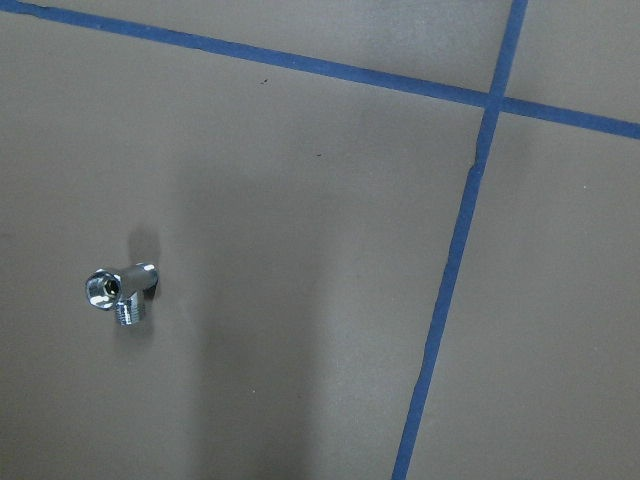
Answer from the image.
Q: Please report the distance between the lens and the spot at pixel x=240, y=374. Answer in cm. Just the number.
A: 34.7
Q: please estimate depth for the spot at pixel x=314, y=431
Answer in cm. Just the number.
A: 34.4
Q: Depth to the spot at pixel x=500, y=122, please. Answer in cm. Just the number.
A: 31.7
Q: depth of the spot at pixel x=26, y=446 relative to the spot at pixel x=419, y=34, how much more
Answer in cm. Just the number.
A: 4.8
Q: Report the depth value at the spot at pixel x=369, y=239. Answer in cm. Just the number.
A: 33.1
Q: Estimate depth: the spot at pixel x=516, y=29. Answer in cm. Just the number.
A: 31.2
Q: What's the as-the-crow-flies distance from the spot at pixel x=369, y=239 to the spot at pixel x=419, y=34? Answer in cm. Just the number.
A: 14.5
